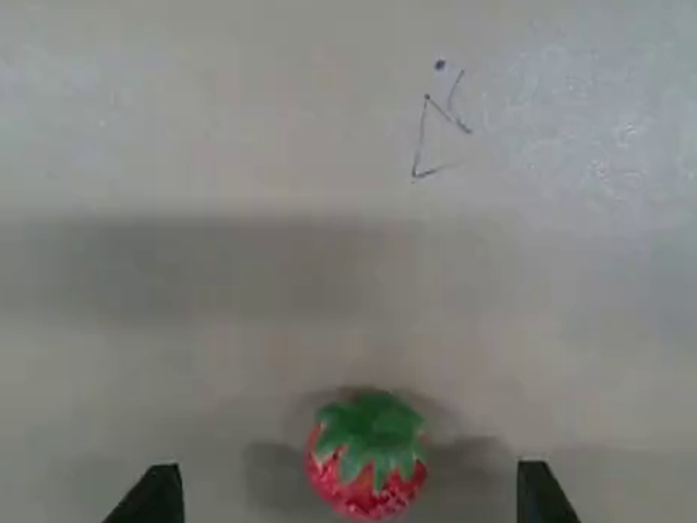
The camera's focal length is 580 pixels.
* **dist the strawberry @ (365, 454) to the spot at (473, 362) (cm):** 3.9
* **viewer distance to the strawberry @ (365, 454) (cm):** 14.7
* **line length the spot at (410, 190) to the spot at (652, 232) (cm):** 6.6
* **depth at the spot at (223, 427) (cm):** 16.9
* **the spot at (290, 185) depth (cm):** 16.0
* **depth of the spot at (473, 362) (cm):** 16.0
